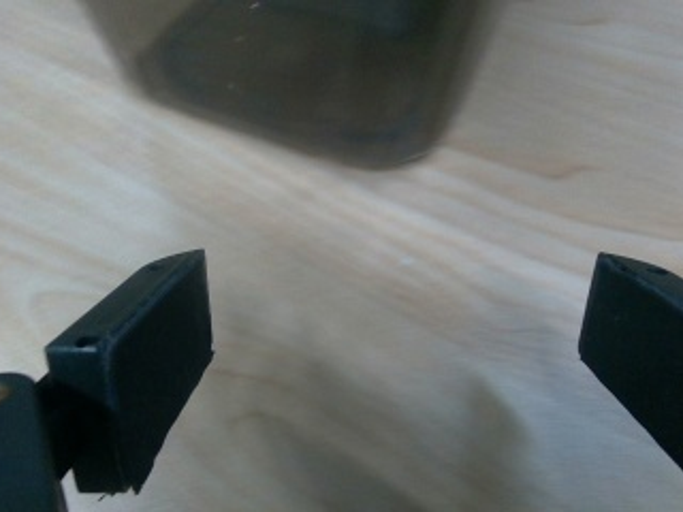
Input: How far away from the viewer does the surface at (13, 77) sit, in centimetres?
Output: Approximately 17.6 centimetres
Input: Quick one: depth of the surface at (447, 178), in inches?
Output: Approximately 6.1 inches
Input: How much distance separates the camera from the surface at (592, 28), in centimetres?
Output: Approximately 20.5 centimetres
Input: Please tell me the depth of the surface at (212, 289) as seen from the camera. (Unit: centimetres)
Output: Approximately 13.1 centimetres
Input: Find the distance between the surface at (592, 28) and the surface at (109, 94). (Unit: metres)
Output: Approximately 0.205 metres
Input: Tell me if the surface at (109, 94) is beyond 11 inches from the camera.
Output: No
